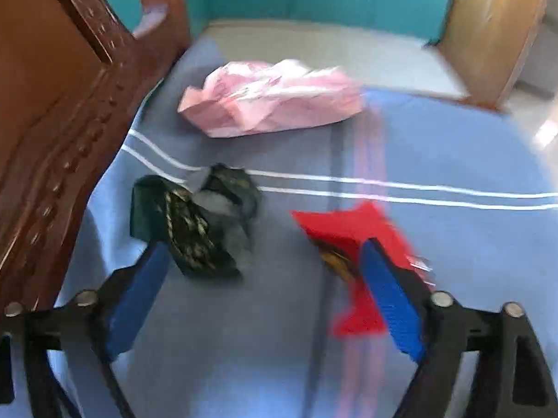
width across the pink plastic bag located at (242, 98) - 5 centimeters
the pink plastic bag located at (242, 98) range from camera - 17 centimeters
